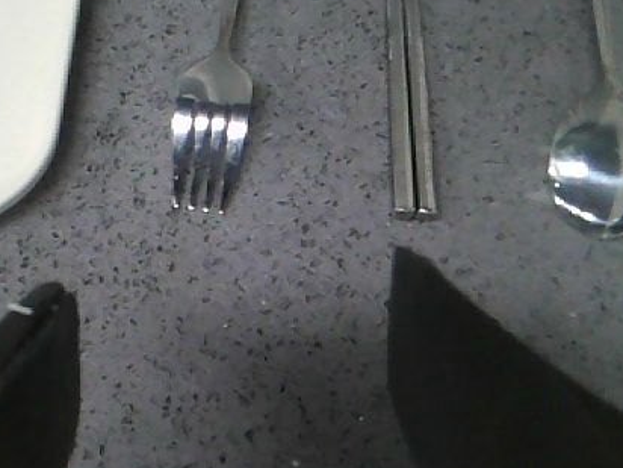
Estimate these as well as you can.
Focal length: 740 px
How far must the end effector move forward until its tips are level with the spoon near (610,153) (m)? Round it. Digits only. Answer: 0.13
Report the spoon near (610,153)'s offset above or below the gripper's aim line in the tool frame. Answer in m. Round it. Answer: 0.02 down
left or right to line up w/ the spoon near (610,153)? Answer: right
